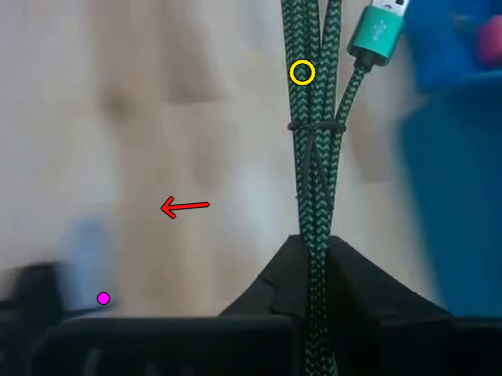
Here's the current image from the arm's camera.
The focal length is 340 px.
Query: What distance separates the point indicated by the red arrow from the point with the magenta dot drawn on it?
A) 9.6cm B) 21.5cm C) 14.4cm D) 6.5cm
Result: D)
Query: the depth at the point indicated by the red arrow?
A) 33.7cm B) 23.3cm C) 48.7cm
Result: B)
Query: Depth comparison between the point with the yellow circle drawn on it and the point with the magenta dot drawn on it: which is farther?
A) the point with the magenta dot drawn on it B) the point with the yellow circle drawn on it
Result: A)
